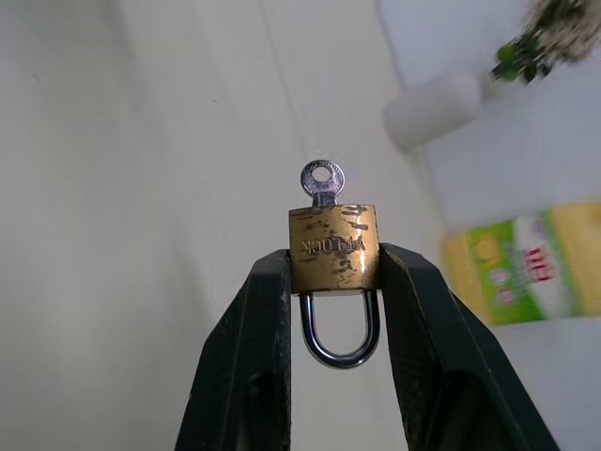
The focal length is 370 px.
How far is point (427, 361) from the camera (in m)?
0.064
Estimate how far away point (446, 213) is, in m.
0.601
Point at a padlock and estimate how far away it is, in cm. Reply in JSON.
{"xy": [334, 244], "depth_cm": 9.3}
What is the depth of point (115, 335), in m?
0.147
